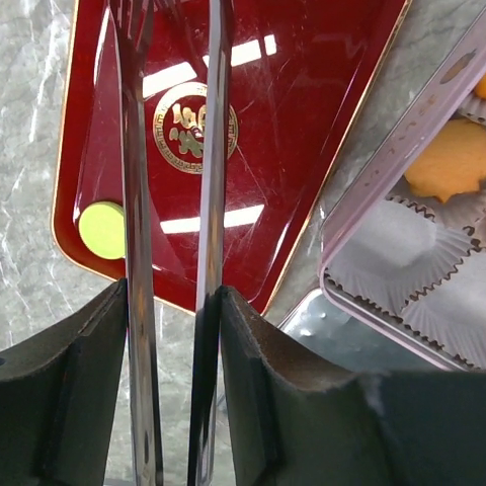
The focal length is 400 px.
> If the white pleated paper cup at (x=399, y=253) is the target, which direction of camera turn would worsen the aim, left or right?
Left.
> From the camera's perspective, should a hand pushing the white pleated paper cup at (x=399, y=253) sideways away from the gripper start on its right or left side?
Left.
